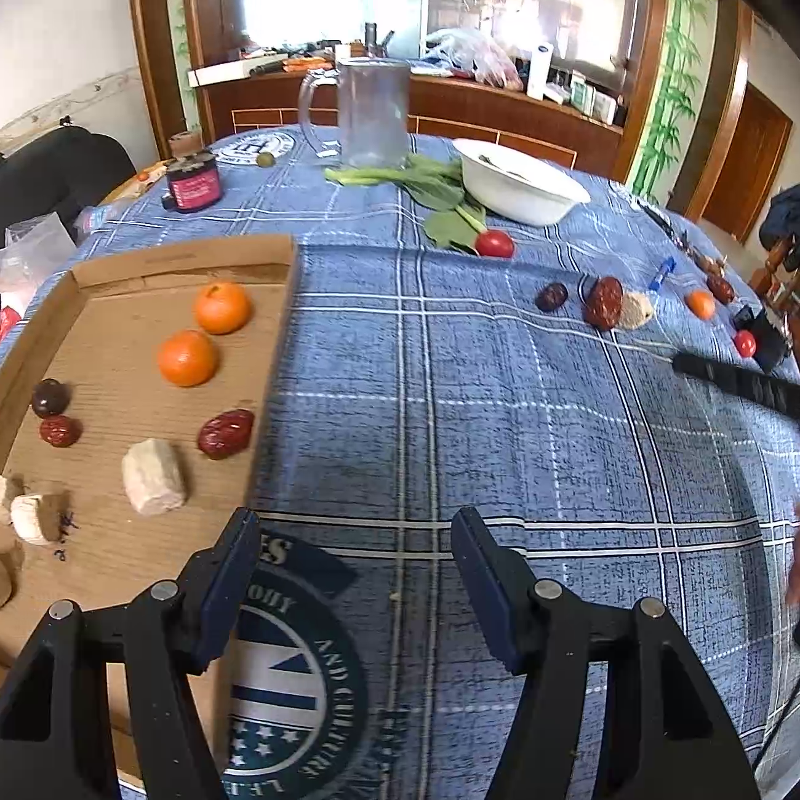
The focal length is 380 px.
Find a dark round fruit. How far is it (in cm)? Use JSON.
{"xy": [48, 401], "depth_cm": 18.3}
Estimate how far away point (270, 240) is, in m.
0.228
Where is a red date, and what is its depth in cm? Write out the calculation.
Pixel: (226, 434)
Endpoints: (219, 415), (235, 453)
Apparent size = sqrt((235 - 219)^2 + (453 - 415)^2) = 41 px
Real size ≈ 2.0 cm
Distance = focal length * real size / apparent size = 380 * 2.0 / 41 = 18.5 cm
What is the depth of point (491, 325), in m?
0.236
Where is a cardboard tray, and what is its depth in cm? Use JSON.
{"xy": [96, 334], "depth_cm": 23.6}
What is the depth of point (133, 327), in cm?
23.7
